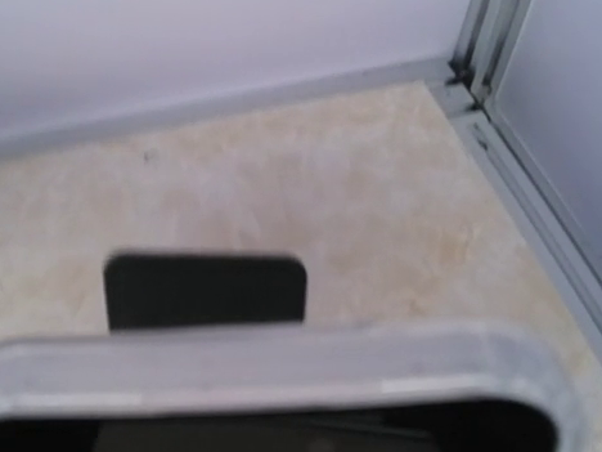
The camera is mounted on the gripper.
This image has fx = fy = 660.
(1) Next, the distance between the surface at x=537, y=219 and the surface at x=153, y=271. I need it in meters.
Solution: ~0.293 m
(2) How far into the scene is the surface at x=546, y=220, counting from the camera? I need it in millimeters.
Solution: 418 mm from the camera.
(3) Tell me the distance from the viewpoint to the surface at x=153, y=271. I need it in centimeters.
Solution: Estimated at 20.7 cm.
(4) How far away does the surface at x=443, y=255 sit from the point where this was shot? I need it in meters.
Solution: The camera is 0.372 m from the surface at x=443, y=255.
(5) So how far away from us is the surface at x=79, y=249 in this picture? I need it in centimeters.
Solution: Maybe 35.2 cm.
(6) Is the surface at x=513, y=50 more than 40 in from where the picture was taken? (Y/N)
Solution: N
